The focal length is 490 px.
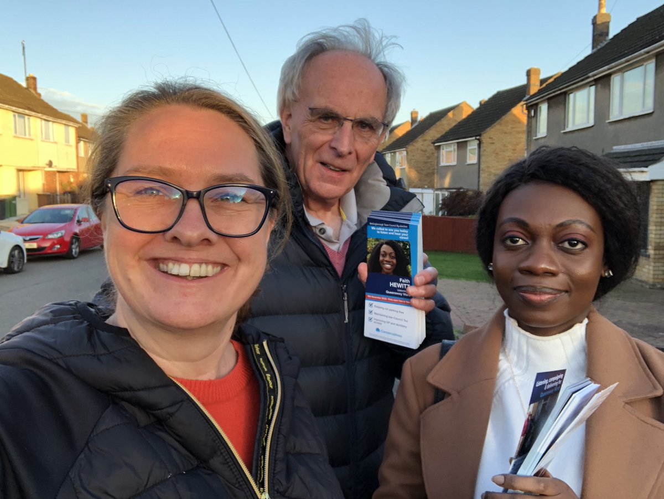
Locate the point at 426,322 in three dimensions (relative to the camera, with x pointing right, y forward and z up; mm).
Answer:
(480, 2498, -371)

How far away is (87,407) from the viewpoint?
3.94 feet

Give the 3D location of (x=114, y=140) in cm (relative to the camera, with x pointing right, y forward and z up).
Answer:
(-67, 151, 33)

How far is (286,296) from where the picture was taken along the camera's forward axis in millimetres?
2322

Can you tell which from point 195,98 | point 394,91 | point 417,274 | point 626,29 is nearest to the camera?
point 195,98

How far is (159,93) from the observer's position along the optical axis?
1.57 metres

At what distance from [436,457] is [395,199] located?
1382 millimetres

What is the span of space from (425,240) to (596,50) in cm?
1206

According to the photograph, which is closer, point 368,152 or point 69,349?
point 69,349

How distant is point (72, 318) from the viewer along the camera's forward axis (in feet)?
4.58

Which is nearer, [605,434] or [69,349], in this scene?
[69,349]

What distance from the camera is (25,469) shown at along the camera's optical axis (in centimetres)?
105

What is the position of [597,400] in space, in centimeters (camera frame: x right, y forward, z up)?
(65, 119, -37)

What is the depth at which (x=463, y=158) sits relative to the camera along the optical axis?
3478cm

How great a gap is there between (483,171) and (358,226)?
1238 inches

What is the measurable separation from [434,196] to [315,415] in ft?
95.5

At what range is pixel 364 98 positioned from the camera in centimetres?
252

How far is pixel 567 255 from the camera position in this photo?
71.4 inches

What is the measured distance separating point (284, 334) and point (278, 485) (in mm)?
869

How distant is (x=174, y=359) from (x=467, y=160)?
114ft

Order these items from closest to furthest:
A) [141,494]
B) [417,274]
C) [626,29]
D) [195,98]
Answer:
[141,494]
[195,98]
[417,274]
[626,29]

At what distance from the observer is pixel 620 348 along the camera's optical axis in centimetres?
178
